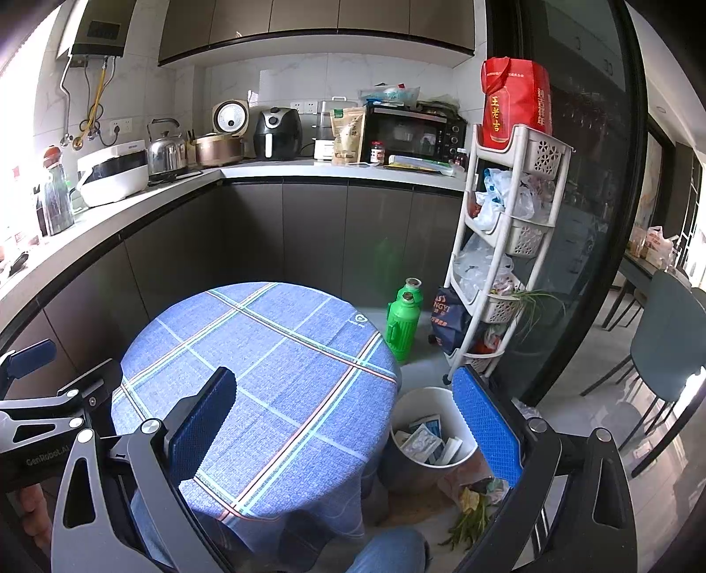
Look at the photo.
What is the true 3D distance from the spot at pixel (x=383, y=381) to the spot at pixel (x=362, y=355)?
[A] 15 cm [B] 32 cm [C] 3 cm [D] 7 cm
D
Give the depth of the spot at pixel (x=383, y=381) relative to the camera.
[A] 46 cm [B] 21 cm [C] 100 cm
A
Estimate depth: the spot at pixel (x=415, y=248).
[A] 132 cm [B] 234 cm
A
